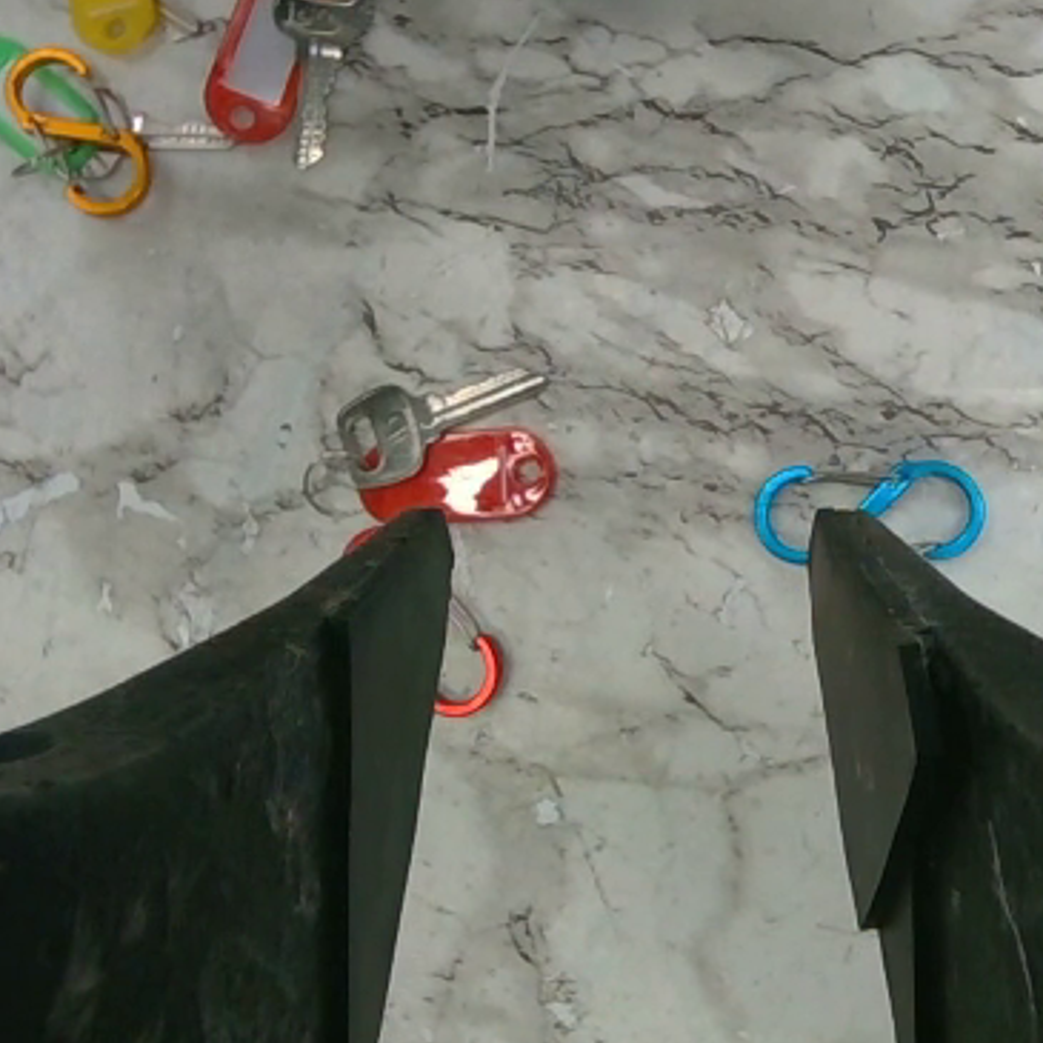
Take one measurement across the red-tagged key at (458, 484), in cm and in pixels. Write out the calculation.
Physical size ≈ 2.1 cm
Edges: (458, 432), (458, 521)
Apparent size = 521 - 432 = 89 px
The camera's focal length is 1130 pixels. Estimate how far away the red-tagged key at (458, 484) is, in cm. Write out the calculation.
Distance from the camera = focal length × physical size / apparent size = 1130 × 2.1 / 89 = 26.7 cm
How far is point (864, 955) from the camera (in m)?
0.252
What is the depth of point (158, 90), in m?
0.297
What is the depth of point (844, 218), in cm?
26.8
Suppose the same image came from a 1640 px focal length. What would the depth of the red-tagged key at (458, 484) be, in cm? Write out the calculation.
Distance from the camera = focal length × physical size / apparent size = 1640 × 2.1 / 89 = 38.7 cm
